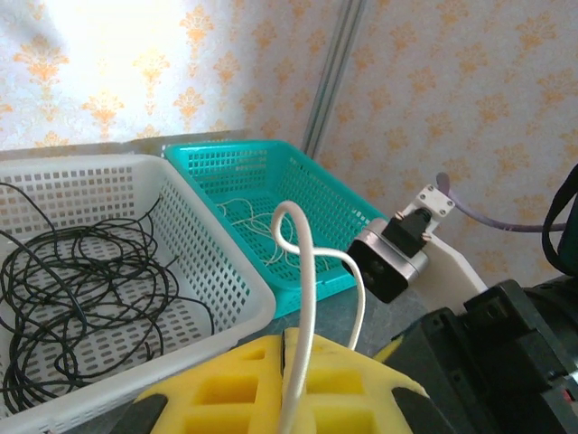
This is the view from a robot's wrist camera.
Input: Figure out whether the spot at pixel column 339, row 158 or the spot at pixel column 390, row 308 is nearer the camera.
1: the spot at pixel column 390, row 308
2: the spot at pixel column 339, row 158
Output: 1: the spot at pixel column 390, row 308
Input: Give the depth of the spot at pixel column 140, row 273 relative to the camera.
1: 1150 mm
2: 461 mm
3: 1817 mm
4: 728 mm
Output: 2: 461 mm
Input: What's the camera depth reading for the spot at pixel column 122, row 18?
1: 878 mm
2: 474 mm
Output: 2: 474 mm
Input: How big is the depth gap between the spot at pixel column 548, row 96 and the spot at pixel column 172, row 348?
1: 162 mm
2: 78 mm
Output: 1: 162 mm
